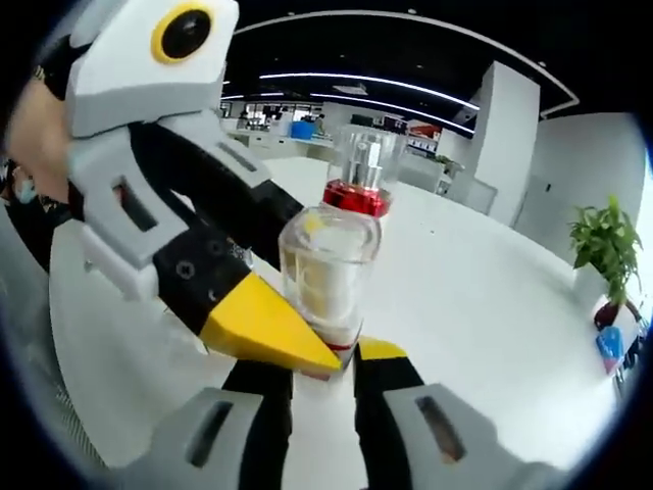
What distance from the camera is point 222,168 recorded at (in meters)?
0.081

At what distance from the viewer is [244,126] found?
3.521 metres

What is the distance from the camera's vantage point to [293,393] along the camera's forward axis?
0.126 metres

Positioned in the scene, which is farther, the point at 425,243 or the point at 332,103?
the point at 332,103

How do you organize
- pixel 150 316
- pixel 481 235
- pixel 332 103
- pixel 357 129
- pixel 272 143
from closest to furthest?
pixel 357 129, pixel 150 316, pixel 481 235, pixel 272 143, pixel 332 103

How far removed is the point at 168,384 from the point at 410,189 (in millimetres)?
948

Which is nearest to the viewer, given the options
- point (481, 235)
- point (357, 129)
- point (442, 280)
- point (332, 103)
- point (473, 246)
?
point (357, 129)

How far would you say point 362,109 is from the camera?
15.499ft

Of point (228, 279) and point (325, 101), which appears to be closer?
point (228, 279)

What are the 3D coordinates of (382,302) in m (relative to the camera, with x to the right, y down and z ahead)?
(0.064, 0.065, 0.227)

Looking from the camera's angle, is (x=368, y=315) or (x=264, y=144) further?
(x=264, y=144)

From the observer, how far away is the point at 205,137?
0.082 meters

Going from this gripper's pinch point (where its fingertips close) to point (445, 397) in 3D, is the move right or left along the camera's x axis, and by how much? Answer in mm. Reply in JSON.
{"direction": "right", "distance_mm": 27}

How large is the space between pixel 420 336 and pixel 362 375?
14.8 centimetres

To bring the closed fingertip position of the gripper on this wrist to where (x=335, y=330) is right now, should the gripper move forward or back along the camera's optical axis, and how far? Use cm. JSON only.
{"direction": "back", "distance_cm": 5.9}

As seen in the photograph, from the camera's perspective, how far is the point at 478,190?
1372 mm

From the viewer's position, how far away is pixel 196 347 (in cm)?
13.7

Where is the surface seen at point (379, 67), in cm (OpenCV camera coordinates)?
(110.3, -357.9, 315.2)

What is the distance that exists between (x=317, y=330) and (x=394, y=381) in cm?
3.6

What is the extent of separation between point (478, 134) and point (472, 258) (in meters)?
2.561

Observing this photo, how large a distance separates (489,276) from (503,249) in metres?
0.257

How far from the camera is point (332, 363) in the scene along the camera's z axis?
65mm

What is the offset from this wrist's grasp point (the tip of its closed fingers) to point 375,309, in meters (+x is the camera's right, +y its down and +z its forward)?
(0.043, 0.015, 0.089)

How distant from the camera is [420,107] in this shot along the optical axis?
4.438m

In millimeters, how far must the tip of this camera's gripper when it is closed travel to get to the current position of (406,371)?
62

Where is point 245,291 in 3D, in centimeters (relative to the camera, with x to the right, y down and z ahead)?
(-2.3, 1.3, 5.7)

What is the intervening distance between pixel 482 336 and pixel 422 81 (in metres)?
4.939
